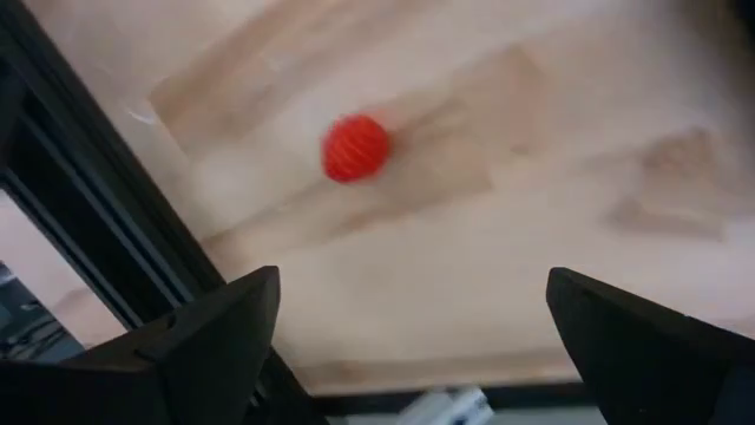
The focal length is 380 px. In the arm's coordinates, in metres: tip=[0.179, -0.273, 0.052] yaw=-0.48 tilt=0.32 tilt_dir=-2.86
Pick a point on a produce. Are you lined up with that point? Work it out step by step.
Produce: at (355, 149)
Spot straight below the gripper: (440, 183)
Error right in the picture ≈ -0.034 m
Error up in the picture ≈ 0.015 m
Picture right, in the arm's axes = (cos(yaw), sin(yaw)) = (cos(-0.48), sin(-0.48)) = (0.887, -0.462)
Picture up, in the arm's axes = (-sin(yaw), cos(yaw)) = (0.462, 0.887)
Move = error right × picture right + error up × picture up = -0.034 × (0.887, -0.462) + 0.015 × (0.462, 0.887) = (-0.023, 0.029) m
Goal = tip + move = (0.179, -0.273) + (-0.023, 0.029) = (0.156, -0.244) m
Length of the move = √((-0.023)² + 0.029²) = 0.037 m
Lined up (within 0.02 m)? 0.037 ≥ 0.02, so no
